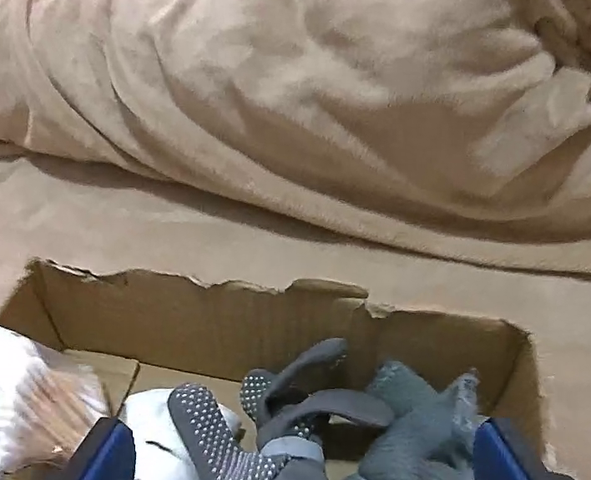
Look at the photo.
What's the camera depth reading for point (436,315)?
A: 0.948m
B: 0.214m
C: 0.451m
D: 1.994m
B
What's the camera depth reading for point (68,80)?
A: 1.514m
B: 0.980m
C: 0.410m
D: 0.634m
C
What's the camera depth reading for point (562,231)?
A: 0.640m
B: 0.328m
B
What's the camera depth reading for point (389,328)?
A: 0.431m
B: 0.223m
B
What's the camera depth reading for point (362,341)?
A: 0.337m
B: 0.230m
B
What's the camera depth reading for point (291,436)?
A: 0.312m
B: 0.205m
B
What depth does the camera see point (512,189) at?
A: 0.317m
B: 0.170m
A
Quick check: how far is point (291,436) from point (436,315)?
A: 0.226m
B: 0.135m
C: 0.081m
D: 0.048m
C
